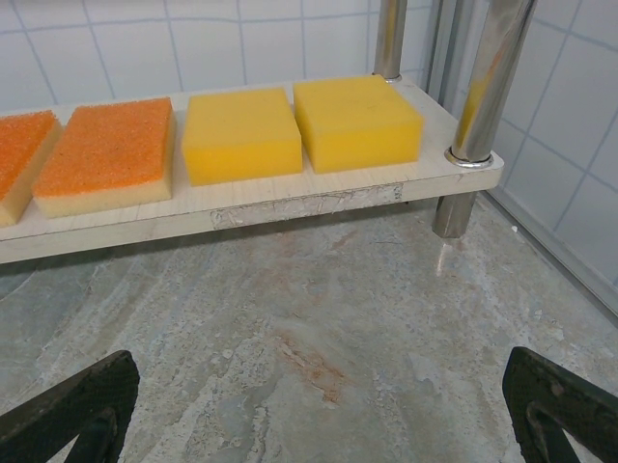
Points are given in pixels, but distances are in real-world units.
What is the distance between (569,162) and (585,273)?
4.56 inches

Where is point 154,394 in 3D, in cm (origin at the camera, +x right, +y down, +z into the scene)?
(-8.5, 8.7, 20.1)

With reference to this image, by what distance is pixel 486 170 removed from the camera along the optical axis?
9.55 inches

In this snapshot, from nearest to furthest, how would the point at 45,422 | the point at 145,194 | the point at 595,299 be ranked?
the point at 45,422
the point at 145,194
the point at 595,299

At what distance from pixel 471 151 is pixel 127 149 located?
216 millimetres

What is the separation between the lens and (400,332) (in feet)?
0.745

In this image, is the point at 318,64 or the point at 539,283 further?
the point at 318,64

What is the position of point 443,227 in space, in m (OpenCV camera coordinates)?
(0.099, -0.004, 0.286)

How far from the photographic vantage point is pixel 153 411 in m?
0.195

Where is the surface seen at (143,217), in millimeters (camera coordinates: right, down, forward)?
(-96, -8, 213)

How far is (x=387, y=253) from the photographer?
0.279 meters

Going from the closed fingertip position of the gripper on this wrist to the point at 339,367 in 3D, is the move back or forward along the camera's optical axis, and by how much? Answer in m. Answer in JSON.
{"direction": "forward", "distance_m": 0.116}

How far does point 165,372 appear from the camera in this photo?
21.1cm

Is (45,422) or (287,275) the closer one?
(45,422)

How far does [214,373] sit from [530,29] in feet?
1.287

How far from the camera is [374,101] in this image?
25.4cm

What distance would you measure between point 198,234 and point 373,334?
0.157 metres

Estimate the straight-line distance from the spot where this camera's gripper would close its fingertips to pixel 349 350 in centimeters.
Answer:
13.0

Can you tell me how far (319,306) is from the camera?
24.4 centimetres

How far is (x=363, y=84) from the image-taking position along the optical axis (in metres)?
0.278

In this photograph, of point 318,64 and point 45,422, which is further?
point 318,64

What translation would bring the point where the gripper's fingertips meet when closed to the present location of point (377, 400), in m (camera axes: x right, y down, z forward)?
(0.032, 0.053, 0.101)

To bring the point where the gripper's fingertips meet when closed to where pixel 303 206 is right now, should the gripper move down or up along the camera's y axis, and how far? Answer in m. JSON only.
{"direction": "up", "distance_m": 0.050}

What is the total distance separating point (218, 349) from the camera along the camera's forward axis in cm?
22.1

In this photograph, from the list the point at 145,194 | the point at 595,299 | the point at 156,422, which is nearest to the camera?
the point at 156,422

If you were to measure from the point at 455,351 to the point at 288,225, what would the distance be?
15.5 cm

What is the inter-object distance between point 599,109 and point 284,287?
0.281 m
